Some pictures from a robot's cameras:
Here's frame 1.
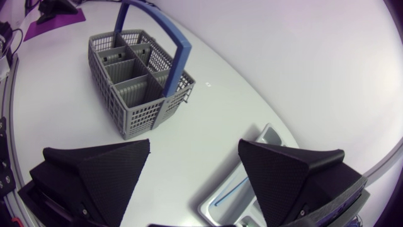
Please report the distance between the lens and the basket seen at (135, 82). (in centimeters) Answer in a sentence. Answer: The camera depth at the basket seen at (135, 82) is 23.1 cm.
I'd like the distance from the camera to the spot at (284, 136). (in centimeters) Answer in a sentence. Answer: The z-distance from the camera to the spot at (284, 136) is 54.6 cm.
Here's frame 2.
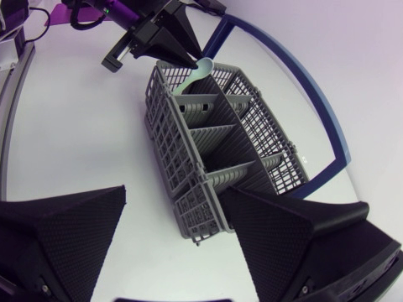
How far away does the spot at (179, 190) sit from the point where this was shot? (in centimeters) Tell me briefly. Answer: The camera depth at the spot at (179, 190) is 22.2 cm.
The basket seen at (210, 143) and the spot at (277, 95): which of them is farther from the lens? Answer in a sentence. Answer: Given the basket seen at (210, 143) and the spot at (277, 95), the farther one from the lens is the spot at (277, 95).
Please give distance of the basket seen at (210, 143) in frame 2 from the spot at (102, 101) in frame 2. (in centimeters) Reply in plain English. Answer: Straight-line distance, the basket seen at (210, 143) in frame 2 to the spot at (102, 101) in frame 2: 21.0 cm.
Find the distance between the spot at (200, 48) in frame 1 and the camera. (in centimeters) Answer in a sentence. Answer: The spot at (200, 48) in frame 1 has a depth from the camera of 66.2 cm.
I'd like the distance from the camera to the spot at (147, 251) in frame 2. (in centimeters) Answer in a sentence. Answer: The spot at (147, 251) in frame 2 sits 21.5 cm from the camera.
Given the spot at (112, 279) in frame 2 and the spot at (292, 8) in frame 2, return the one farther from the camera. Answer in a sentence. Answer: Of the spot at (112, 279) in frame 2 and the spot at (292, 8) in frame 2, the one farther from the camera is the spot at (292, 8) in frame 2.
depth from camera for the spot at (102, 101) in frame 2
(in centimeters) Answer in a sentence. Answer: The spot at (102, 101) in frame 2 is at a depth of 29.8 cm.
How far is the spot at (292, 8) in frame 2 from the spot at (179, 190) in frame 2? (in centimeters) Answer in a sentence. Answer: The spot at (179, 190) in frame 2 lies at a distance from the spot at (292, 8) in frame 2 of about 85.7 cm.
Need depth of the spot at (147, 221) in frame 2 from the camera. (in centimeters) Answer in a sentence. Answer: Relative to the camera, the spot at (147, 221) in frame 2 sits at a depth of 23.5 cm.
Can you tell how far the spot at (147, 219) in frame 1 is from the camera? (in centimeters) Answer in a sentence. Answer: The spot at (147, 219) in frame 1 is at a depth of 18.4 cm.
